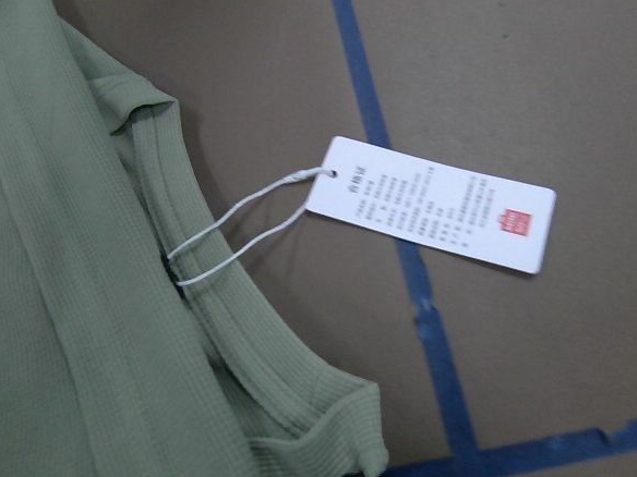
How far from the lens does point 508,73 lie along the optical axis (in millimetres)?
239

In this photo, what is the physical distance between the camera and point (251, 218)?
8.83 inches

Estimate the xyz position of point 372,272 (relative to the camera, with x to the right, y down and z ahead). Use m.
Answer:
(0.022, 0.014, 0.207)

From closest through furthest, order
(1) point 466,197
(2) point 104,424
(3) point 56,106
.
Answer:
(2) point 104,424 → (1) point 466,197 → (3) point 56,106

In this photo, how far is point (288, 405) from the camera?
18.3cm

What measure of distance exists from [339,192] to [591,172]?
0.107m

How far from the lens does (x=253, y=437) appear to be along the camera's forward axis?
0.183 m

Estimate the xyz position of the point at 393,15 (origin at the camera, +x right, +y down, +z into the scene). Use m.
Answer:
(0.039, -0.117, 0.262)

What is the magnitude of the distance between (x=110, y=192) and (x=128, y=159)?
0.085 ft

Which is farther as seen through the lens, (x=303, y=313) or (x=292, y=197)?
(x=292, y=197)

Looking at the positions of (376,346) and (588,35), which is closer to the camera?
(376,346)

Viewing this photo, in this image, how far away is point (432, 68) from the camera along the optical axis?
246mm

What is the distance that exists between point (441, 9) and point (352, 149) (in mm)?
96

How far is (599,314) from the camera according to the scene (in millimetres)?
185

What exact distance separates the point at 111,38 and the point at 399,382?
23.9 cm

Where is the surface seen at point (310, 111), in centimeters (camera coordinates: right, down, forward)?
(-0.4, -6.2, 24.5)

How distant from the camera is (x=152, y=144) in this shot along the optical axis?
0.239 meters

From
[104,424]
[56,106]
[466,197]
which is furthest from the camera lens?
[56,106]

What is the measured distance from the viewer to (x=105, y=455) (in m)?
0.184

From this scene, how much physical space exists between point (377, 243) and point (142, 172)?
0.113 m

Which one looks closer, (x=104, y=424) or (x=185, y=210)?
(x=104, y=424)

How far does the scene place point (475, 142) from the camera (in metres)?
0.227

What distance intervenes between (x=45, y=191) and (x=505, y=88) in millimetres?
216
